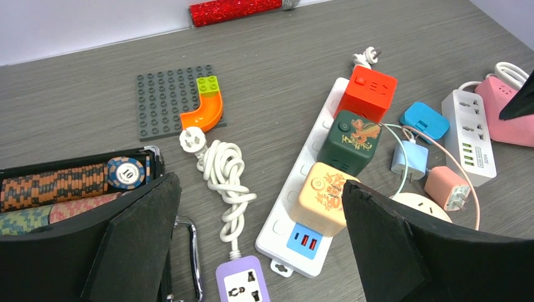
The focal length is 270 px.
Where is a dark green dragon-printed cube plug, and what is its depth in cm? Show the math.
Pixel: (351, 141)
Opposite edges: (328, 134), (373, 154)
Size in pixels = √((373 - 328)² + (154 - 134)²) = 49 px
True size ≈ 5.6 cm
Distance = focal length · true size / size in pixels = 270 · 5.6 / 49 = 30.9 cm
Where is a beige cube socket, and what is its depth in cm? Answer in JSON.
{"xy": [316, 212], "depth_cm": 27.1}
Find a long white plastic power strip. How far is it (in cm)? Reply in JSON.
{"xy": [289, 261], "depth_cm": 29.8}
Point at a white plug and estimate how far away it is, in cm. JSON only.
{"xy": [468, 143], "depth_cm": 39.6}
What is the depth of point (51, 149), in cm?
38.1
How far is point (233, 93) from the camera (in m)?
0.453
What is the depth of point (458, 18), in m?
0.604
